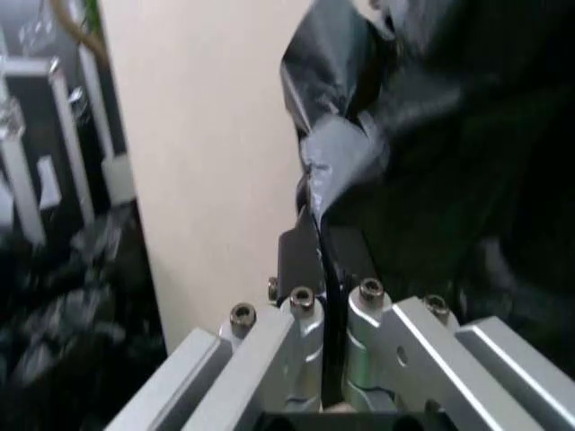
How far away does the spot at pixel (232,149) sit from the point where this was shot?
It's about 49.0 centimeters away.
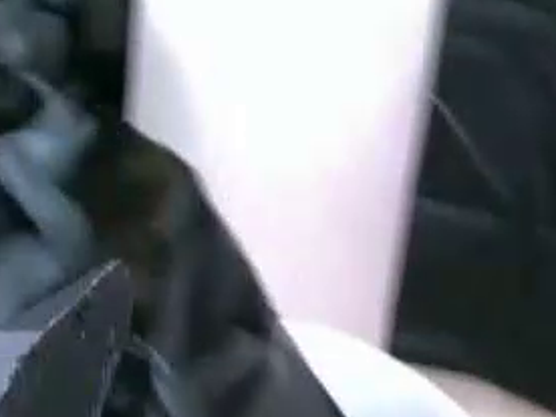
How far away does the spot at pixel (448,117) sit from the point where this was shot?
It's about 47.8 centimeters away.
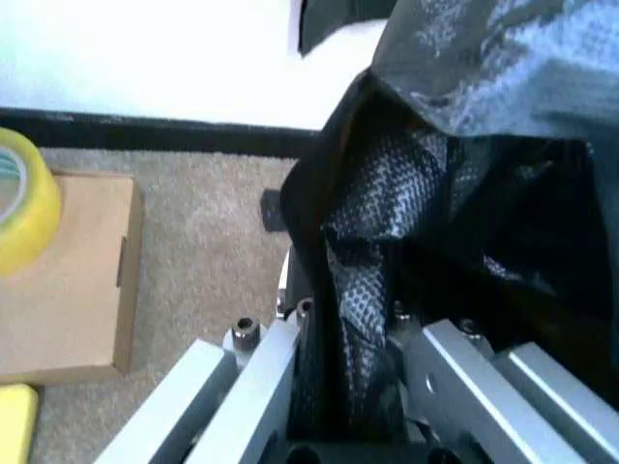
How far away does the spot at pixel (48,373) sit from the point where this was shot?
It's about 33.3 centimeters away.
